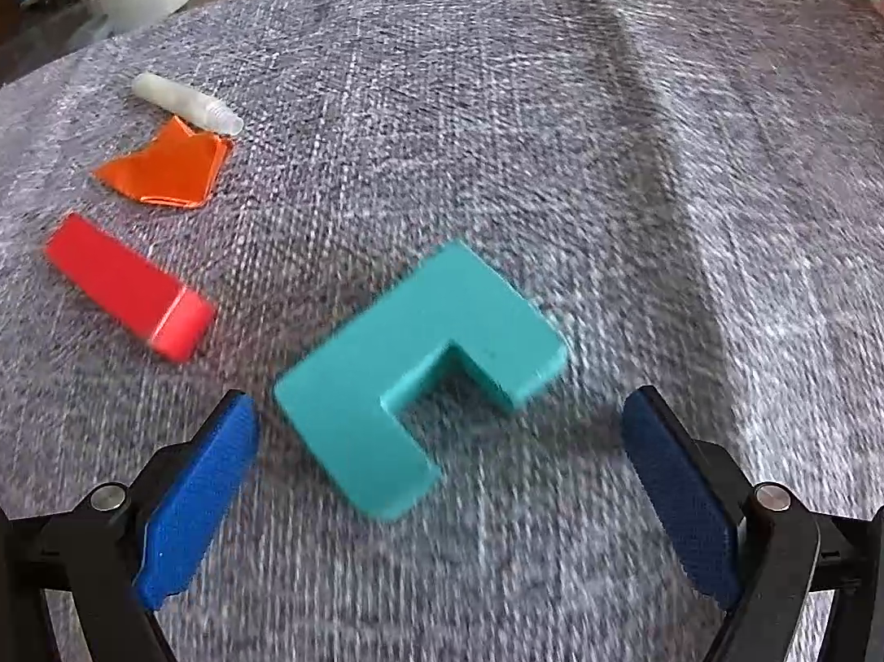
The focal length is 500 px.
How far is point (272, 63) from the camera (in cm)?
20.9
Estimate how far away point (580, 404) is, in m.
0.119
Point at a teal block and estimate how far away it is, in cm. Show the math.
Location: (422, 371)
Edges: (320, 465), (517, 290)
Span in the image = √((517 - 320)² + (465 - 290)²) = 264 px
True span ≈ 6.0 cm
Distance = focal length · true span / span in the image = 500 · 6.0 / 264 = 11.4 cm
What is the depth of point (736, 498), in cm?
6.7
